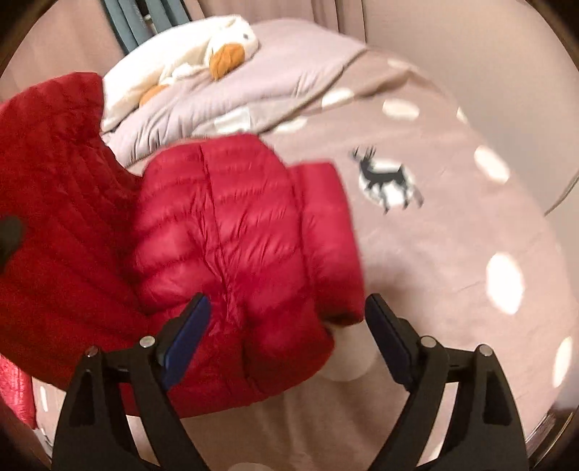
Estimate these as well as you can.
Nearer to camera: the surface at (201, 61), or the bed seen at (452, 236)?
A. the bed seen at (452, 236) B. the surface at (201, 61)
A
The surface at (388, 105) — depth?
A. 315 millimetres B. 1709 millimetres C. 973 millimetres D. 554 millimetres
A
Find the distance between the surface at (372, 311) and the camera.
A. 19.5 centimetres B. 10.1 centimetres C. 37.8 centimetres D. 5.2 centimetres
B
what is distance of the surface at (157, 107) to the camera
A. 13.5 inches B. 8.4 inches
A
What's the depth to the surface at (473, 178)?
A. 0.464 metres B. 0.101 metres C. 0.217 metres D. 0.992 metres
C
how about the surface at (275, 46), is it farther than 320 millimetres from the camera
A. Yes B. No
A
